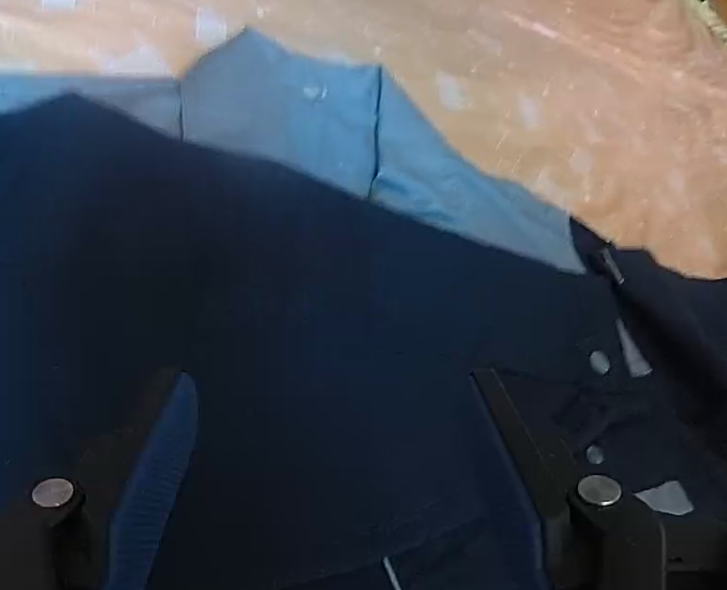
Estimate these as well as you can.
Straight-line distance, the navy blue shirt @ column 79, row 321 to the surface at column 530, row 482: 0.169 metres.
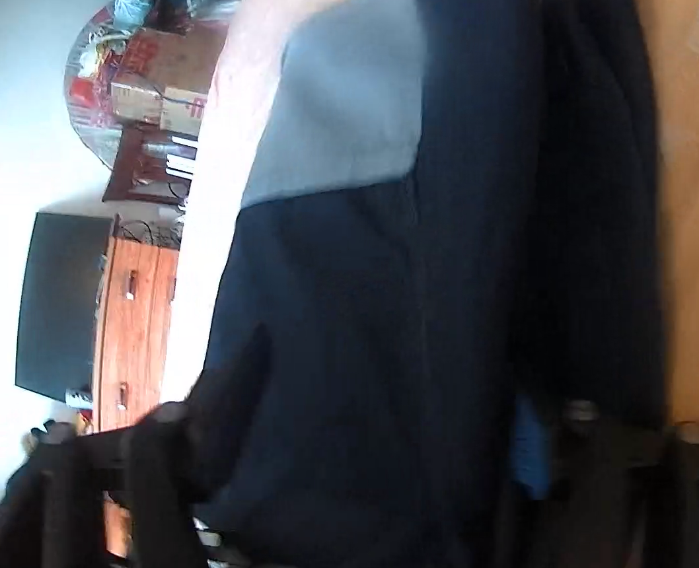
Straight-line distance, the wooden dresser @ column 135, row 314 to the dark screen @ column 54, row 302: 0.521 metres.
